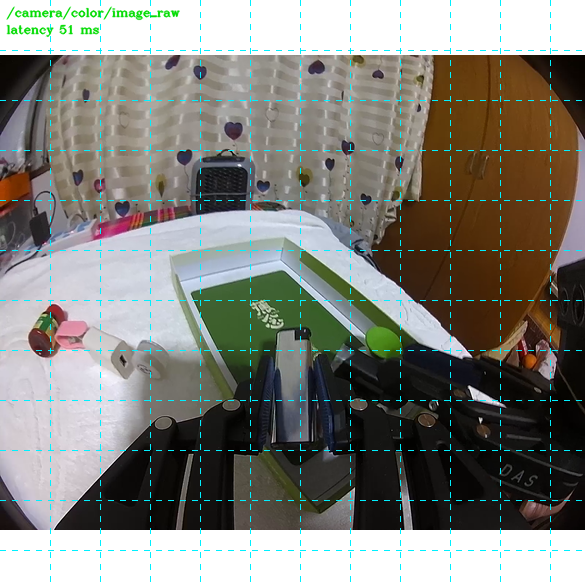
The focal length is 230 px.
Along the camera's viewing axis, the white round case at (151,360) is 13.1 cm out.
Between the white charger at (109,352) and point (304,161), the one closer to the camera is the white charger at (109,352).
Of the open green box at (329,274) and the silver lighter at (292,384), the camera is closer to the silver lighter.
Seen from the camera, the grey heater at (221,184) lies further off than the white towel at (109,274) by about 12.8 cm.
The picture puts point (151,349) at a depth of 13.4 cm.
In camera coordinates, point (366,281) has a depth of 29.4 cm.
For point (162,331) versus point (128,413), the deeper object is point (162,331).
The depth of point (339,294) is 22.8 cm.
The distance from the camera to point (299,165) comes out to 66.7 cm.
